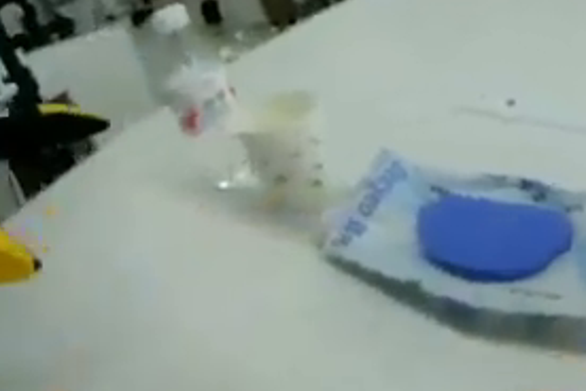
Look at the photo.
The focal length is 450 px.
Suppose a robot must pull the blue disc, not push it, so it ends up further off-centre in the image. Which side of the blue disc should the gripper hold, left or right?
right
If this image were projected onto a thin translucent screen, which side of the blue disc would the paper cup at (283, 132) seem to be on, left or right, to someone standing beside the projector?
left
